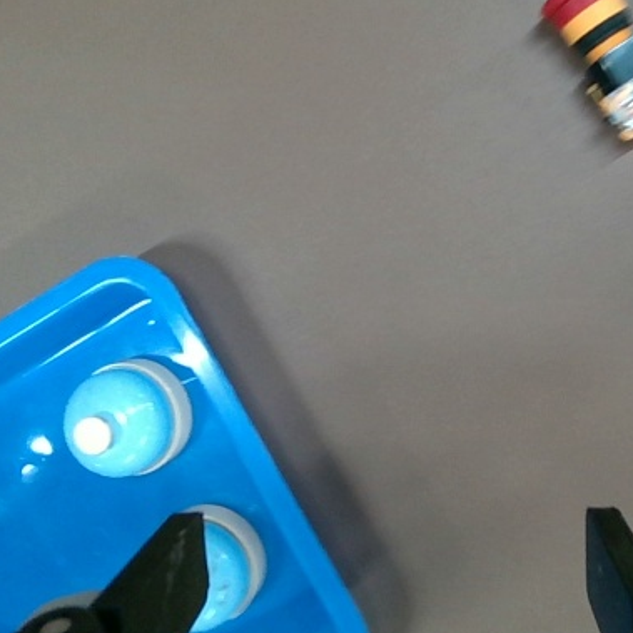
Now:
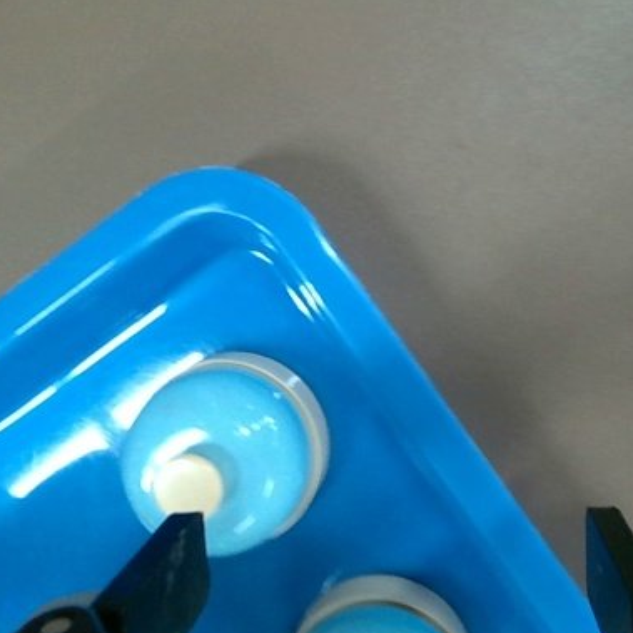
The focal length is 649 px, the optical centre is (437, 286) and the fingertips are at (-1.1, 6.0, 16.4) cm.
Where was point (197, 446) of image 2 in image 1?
[101, 413]
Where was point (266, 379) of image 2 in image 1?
[151, 379]
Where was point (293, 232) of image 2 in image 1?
[163, 299]
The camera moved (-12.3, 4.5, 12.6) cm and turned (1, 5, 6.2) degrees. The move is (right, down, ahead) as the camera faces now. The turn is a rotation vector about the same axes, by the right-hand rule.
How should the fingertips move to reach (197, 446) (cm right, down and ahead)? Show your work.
In image 1: (101, 413)
Lens distortion: small
With the camera's turn undone = (101, 413) rotated by (-1, -5, -6.2) degrees = (42, 472)
Shift in x = 42 - 197 = -155 px
Pixels from centre = 42 - 437 = -395 px
Depth = (focal length * move right - pixels from centre * move ahead) / shift = (649 * (-12.3) - (-395) * 12.6) / (-155) = (-7982.7 - (-4977)) / (-155) = -3005.7 / (-155) = 19.4 cm
Right of the camera = (x - centre x) * depth / focal length = (197 - 437) * 19.4 / 649 = -7.2 cm
Down from the camera = (y - centre y) * depth / focal length = (446 - 286) * 19.4 / 649 = 4.8 cm
From the fingertips = (right, down, depth) - fingertips = (-7.2, 4.8, 19.4) - (-1.1, 6.0, 16.4) = (-6.1, -1.2, 3.0) cm
Between the fingers? no
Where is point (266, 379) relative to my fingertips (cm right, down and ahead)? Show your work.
In image 1: (151, 379)
Lens distortion: small
With the camera's turn undone = (151, 379) rotated by (-1, -5, -6.2) degrees = (93, 430)
Shift in x = 93 - 266 = -173 px
Pixels from centre = 93 - 437 = -344 px
Depth = (focal length * move right - pixels from centre * move ahead) / shift = (649 * (-12.3) - (-344) * 12.6) / (-173) = (-7982.7 - (-4334.4)) / (-173) = -3648.3 / (-173) = 21.1 cm
Right of the camera = (x - centre x) * depth / focal length = (266 - 437) * 21.1 / 649 = -5.6 cm
Down from the camera = (y - centre y) * depth / focal length = (379 - 286) * 21.1 / 649 = 3.0 cm
From the fingertips = (right, down, depth) - fingertips = (-5.6, 3.0, 21.1) - (-1.1, 6.0, 16.4) = (-4.5, -3.0, 4.7) cm
Between the fingers? no
